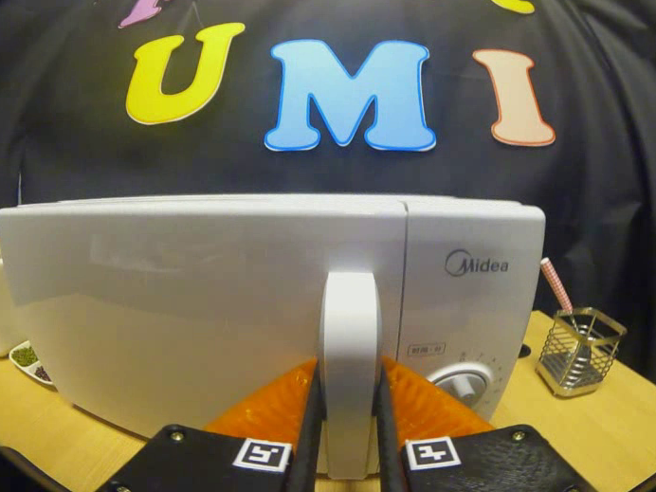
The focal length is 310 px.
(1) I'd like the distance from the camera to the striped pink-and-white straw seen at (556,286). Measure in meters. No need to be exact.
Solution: Around 0.33 meters.
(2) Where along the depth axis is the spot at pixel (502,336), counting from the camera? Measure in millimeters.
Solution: Depth: 127 millimeters.
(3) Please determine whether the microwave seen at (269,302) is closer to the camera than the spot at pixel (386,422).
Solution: nope
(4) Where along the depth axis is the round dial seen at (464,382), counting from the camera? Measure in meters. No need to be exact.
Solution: The camera is 0.13 meters from the round dial seen at (464,382).
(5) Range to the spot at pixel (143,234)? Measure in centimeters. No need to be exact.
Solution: It's about 13 centimeters away.
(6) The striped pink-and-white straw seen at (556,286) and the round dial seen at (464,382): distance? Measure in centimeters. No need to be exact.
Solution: About 31 centimeters.
